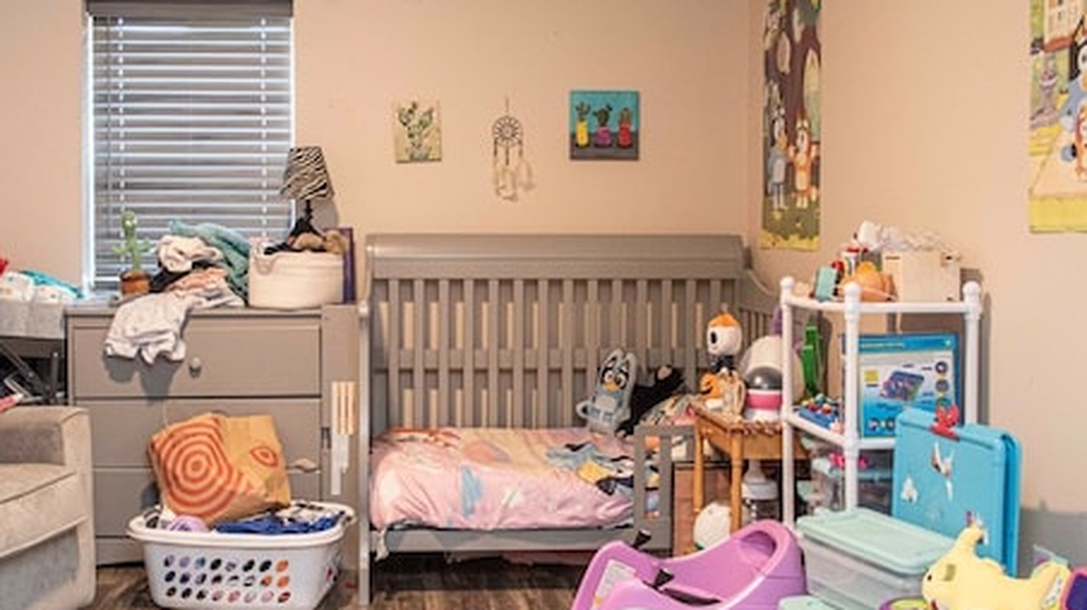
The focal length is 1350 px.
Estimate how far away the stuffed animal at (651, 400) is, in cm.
453.1
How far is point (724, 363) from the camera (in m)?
3.926
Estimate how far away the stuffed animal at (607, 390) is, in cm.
457.4
